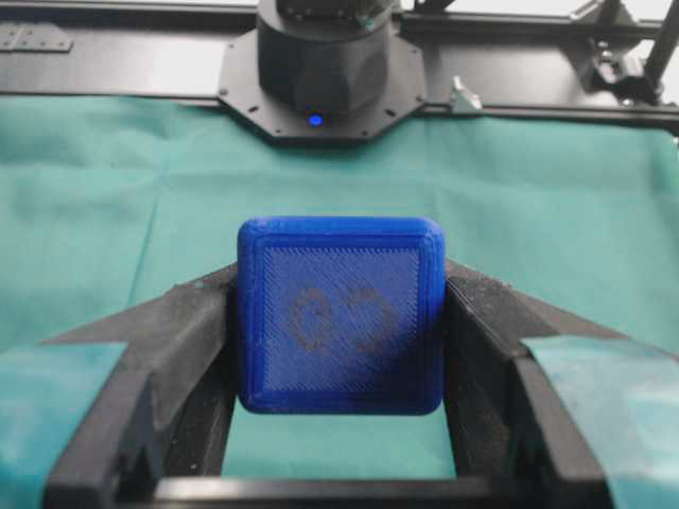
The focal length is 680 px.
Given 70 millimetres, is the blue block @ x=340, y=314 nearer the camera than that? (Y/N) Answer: N
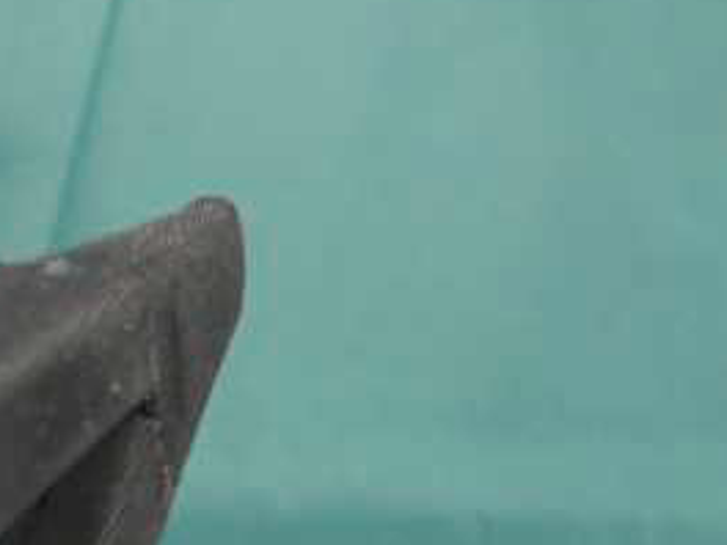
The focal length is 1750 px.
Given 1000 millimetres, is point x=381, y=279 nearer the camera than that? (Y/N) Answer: Y
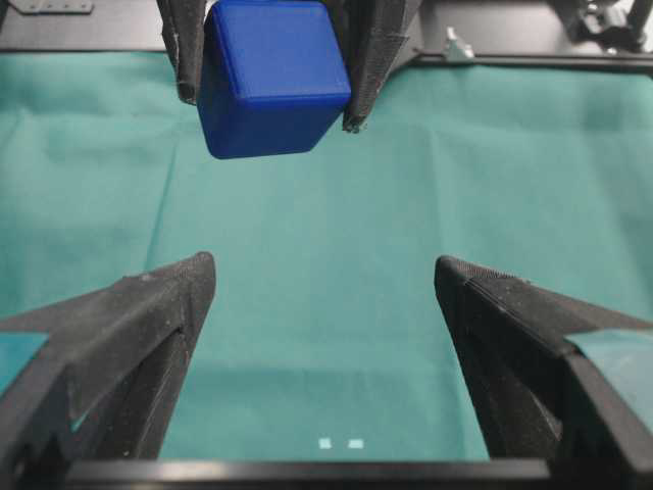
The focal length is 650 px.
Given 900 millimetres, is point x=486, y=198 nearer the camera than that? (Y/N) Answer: Y
